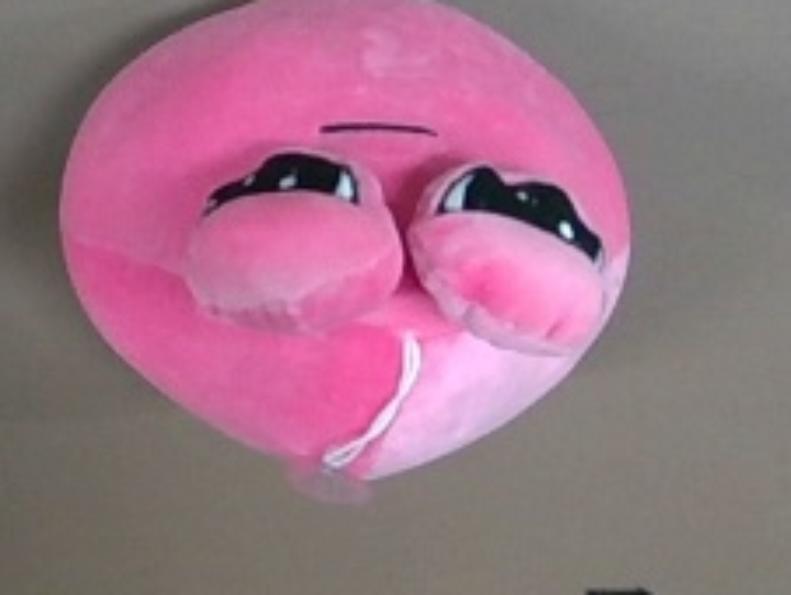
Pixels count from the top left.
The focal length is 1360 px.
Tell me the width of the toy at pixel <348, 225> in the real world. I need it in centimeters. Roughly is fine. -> The true width of the toy at pixel <348, 225> is 16 cm.
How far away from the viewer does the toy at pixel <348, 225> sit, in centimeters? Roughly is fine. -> In camera coordinates, the toy at pixel <348, 225> has a depth of 33 cm.
